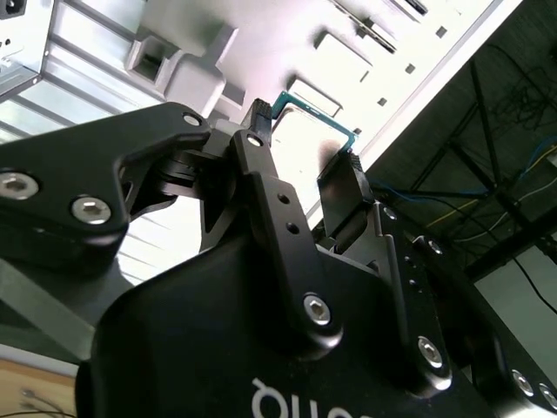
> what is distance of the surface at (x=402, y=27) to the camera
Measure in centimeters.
Estimated at 30.8 cm.
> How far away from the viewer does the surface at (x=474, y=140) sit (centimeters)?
I'd say 128.5 cm.
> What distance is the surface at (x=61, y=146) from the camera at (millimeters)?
73 mm, roughly.
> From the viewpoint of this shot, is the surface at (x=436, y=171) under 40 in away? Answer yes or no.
No.
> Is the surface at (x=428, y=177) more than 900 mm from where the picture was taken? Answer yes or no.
Yes.
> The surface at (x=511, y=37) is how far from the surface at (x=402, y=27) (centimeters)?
I'd say 107.6 cm.
